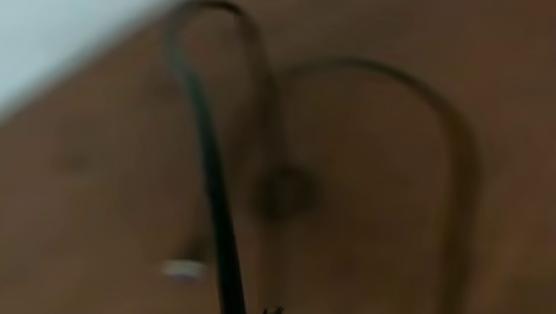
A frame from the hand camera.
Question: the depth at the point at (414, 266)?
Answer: The range from the camera to the point at (414, 266) is 31.0 cm.

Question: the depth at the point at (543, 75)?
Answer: The range from the camera to the point at (543, 75) is 35.5 cm.

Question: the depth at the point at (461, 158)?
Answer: The range from the camera to the point at (461, 158) is 33.7 cm.

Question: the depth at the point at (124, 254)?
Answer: The range from the camera to the point at (124, 254) is 33.8 cm.

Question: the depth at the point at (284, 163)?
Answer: The range from the camera to the point at (284, 163) is 35.3 cm.

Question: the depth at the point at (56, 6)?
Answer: The range from the camera to the point at (56, 6) is 38.3 cm.

